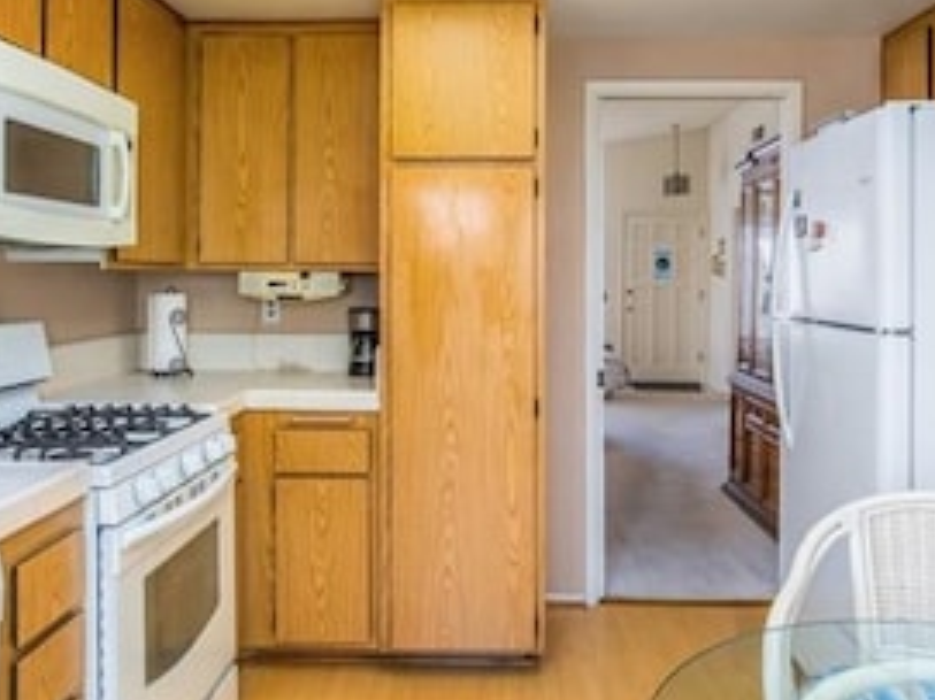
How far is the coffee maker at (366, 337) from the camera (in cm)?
337.1
